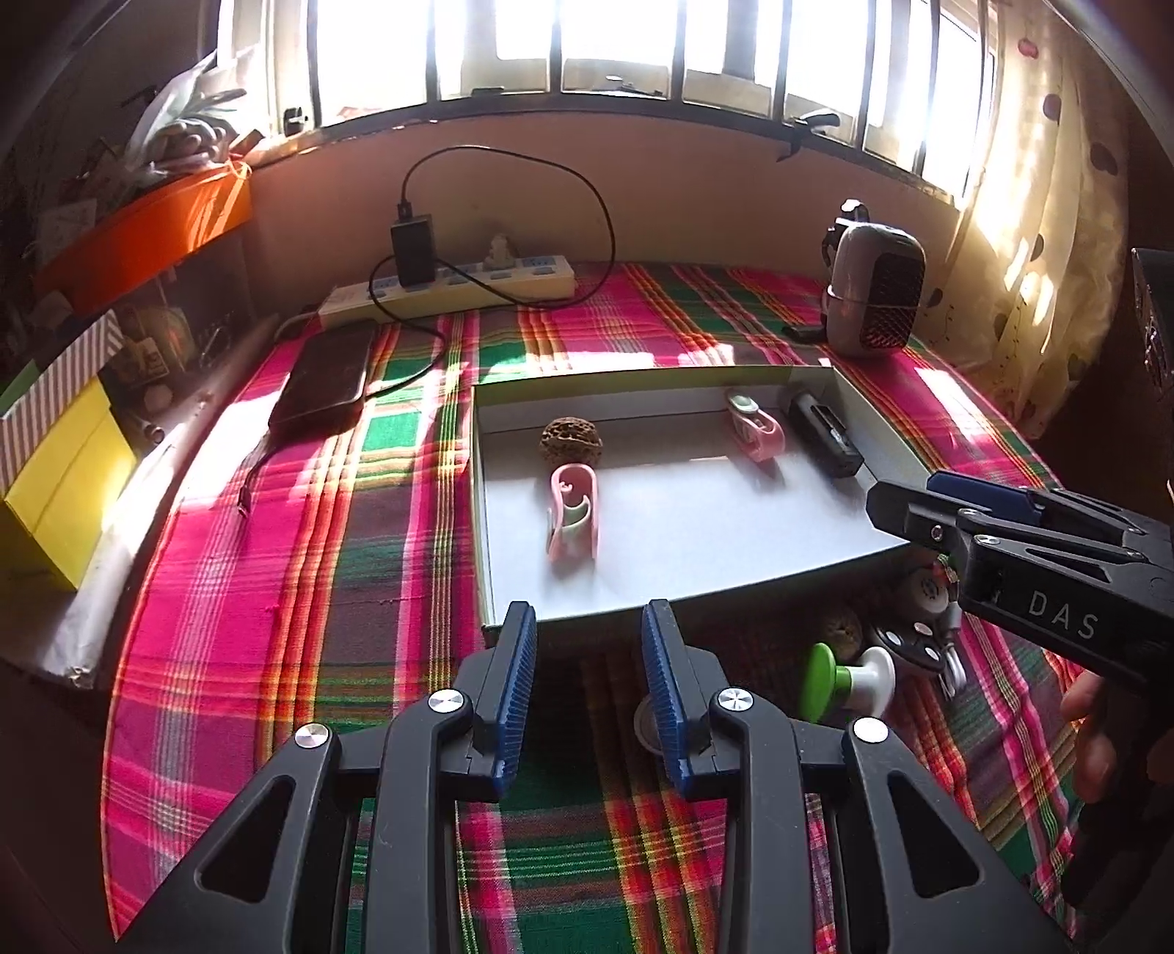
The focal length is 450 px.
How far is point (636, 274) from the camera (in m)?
0.48
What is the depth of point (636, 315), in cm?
39.1
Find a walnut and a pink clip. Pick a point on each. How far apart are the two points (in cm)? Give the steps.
Walnut: at (569, 439), depth ≈ 22.2 cm
Pink clip: at (572, 485), depth ≈ 22.1 cm
Gap across the image ≈ 2.3 cm
Depth gap = 22.2 − 22.1 = 0.1 cm
Distance = √(gap across the image² + depth gap²) = √(2.3² + 0.1²) = 2.3 cm
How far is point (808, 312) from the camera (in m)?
0.44
